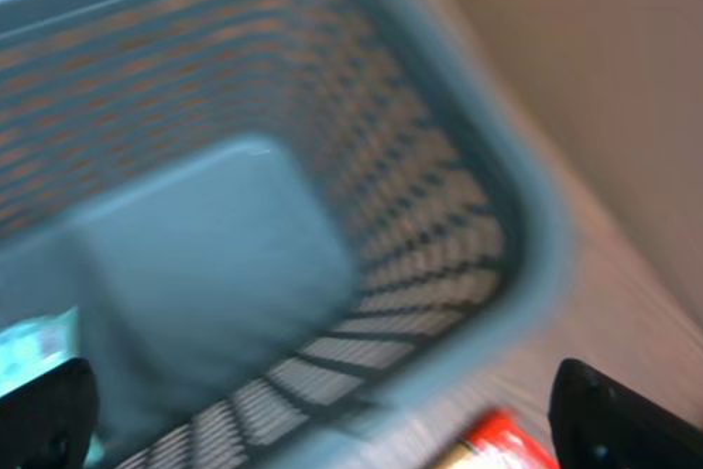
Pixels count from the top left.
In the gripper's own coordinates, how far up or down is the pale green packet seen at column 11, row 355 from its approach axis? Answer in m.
0.196 meters down
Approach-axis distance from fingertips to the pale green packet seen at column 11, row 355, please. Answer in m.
0.223 meters
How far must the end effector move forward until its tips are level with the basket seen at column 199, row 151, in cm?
40.3 centimeters
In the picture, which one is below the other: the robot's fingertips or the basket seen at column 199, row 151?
The robot's fingertips
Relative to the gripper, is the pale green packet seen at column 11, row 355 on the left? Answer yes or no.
Yes
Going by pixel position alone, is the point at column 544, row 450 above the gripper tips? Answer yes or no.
No
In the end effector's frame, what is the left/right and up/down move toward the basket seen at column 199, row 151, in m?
0.125 meters left; 0.075 meters down
